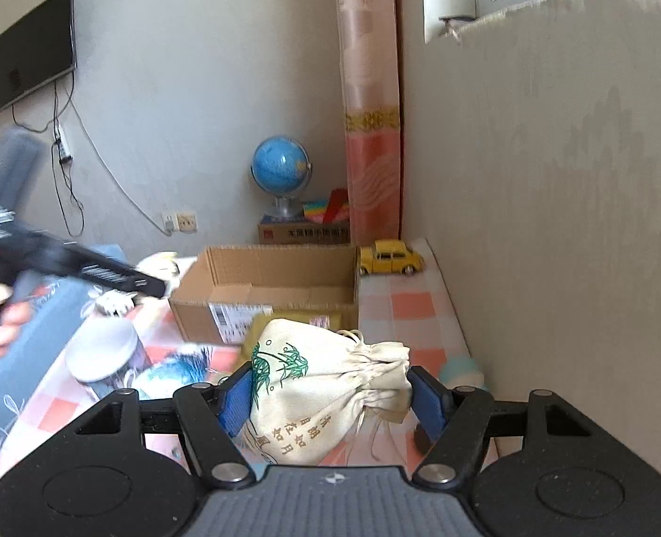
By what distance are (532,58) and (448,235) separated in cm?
32.2

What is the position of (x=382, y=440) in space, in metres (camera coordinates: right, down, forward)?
(0.047, 0.156, 0.291)

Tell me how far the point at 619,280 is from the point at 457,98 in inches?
13.62

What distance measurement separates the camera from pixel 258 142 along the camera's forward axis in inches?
50.26

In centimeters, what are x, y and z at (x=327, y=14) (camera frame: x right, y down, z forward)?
(-1.5, -91.3, 102.0)

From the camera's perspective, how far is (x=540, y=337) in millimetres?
222

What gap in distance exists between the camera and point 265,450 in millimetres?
114

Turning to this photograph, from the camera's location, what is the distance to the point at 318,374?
0.12 m

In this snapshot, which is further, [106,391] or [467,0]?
[467,0]

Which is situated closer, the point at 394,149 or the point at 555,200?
the point at 555,200

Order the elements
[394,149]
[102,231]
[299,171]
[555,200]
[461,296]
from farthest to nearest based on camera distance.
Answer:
[102,231] → [299,171] → [394,149] → [461,296] → [555,200]

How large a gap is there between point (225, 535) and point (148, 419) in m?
0.05

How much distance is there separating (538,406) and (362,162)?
875 mm

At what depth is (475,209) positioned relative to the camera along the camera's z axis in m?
0.37

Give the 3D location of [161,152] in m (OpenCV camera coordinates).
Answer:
(-0.703, -0.493, 1.293)

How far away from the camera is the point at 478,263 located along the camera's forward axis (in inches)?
14.36

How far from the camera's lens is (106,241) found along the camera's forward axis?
1.51 metres

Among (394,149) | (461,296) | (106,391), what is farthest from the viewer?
(394,149)

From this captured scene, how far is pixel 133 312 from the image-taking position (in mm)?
497

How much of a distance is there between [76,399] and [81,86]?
1473 mm

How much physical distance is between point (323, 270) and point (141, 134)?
48.53 inches

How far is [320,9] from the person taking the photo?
1.01 meters

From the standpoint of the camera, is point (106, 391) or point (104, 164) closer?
point (106, 391)
